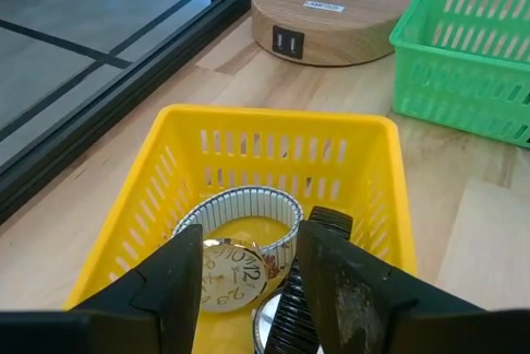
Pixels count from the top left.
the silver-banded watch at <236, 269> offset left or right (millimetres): left 4
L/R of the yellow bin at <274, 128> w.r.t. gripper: right
